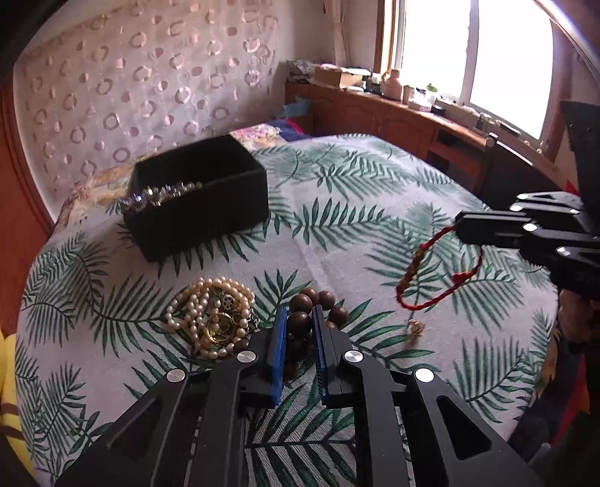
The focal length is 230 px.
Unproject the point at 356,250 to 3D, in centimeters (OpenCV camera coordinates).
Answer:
(5.0, -0.4, 20.0)

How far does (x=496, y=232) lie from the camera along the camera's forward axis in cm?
9.6

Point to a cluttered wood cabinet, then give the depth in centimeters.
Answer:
(375, 112), 121.9 centimeters

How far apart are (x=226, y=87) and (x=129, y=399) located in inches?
83.91

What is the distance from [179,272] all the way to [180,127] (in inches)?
77.38

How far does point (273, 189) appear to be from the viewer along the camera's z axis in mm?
263

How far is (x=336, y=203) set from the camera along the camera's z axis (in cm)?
24.6

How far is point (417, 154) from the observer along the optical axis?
1124 millimetres

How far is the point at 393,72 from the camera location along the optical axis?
3.636 ft

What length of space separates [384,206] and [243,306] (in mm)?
189

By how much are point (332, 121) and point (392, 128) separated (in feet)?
1.839

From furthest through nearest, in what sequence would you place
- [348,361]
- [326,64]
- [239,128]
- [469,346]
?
1. [239,128]
2. [326,64]
3. [469,346]
4. [348,361]

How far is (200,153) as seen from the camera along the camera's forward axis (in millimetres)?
245

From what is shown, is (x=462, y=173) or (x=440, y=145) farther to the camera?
(x=462, y=173)

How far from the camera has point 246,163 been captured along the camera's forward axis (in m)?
0.216

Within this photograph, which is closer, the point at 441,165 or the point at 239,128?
the point at 441,165

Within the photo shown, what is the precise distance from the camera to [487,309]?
0.511 feet

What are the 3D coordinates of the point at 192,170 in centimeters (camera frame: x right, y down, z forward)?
(-13.3, -10.6, 25.2)
